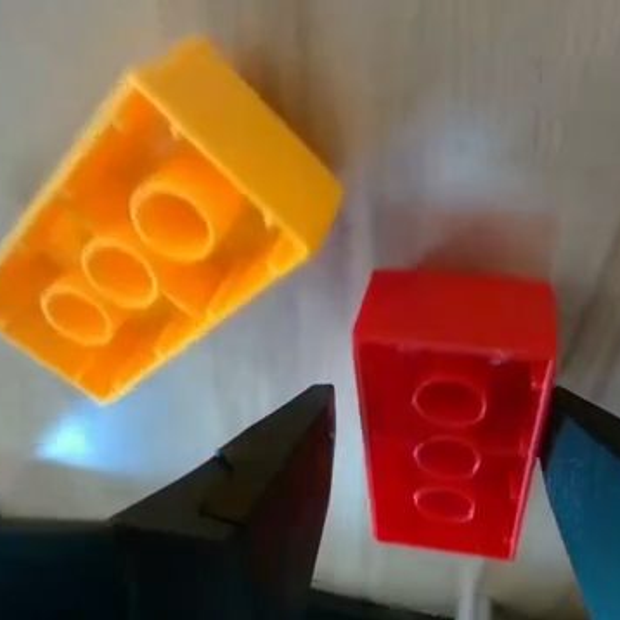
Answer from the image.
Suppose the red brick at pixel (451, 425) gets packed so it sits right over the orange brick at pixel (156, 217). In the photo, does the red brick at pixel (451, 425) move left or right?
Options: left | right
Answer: left
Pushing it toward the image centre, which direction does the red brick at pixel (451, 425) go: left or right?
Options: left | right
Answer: left
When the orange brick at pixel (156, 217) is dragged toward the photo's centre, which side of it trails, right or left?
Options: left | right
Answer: left
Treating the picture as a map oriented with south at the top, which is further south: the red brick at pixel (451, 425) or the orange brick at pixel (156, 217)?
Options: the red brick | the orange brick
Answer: the orange brick
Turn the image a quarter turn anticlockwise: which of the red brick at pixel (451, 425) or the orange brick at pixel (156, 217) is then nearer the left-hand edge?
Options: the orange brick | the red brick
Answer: the orange brick
